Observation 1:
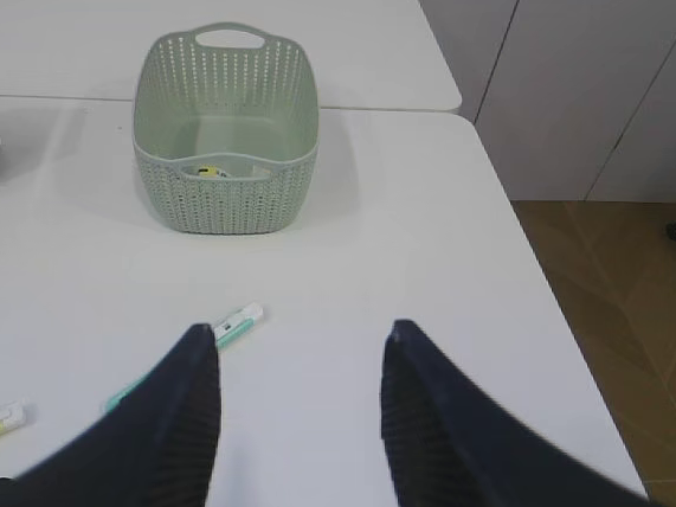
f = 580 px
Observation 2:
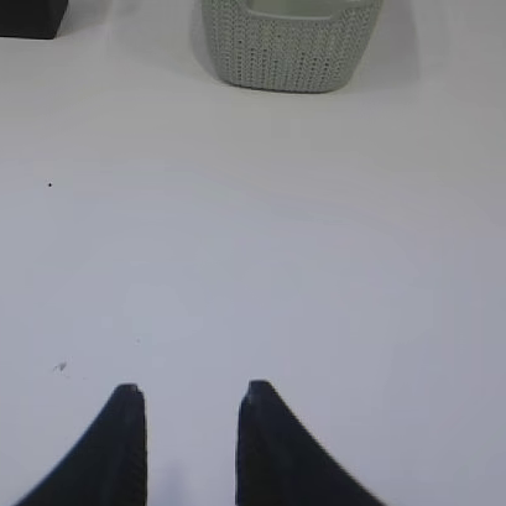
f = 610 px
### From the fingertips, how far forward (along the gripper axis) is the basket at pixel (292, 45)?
418 mm

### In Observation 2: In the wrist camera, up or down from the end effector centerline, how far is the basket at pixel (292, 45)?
up: 37 mm

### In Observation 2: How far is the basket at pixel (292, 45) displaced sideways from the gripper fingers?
right: 91 mm

